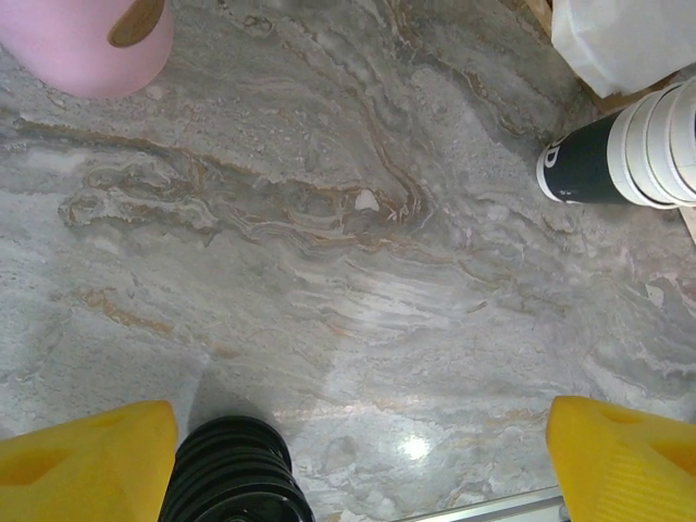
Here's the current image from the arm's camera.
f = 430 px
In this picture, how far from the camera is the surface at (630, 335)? around 18.6 inches
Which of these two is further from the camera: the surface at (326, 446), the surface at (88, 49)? the surface at (326, 446)
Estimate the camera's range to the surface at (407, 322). around 15.1 inches
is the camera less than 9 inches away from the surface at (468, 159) no
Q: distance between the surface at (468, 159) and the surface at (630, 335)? around 11.1 inches
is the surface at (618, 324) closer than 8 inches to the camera no
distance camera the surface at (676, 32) around 14.9 inches
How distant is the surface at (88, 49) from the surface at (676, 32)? around 18.4 inches
